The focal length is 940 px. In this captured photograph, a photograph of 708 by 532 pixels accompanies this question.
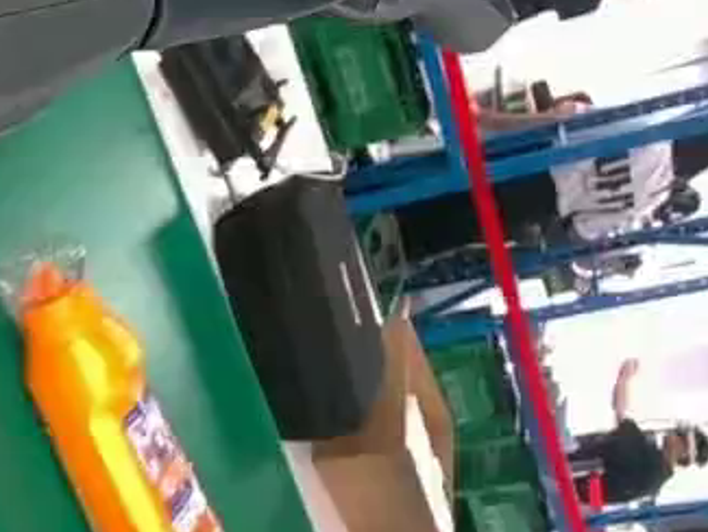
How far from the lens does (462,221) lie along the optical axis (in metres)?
2.790

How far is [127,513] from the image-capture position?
0.591 m

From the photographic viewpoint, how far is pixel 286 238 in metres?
0.923

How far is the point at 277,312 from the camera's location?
0.931m

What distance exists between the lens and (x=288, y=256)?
0.924 m

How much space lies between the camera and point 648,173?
281.9cm
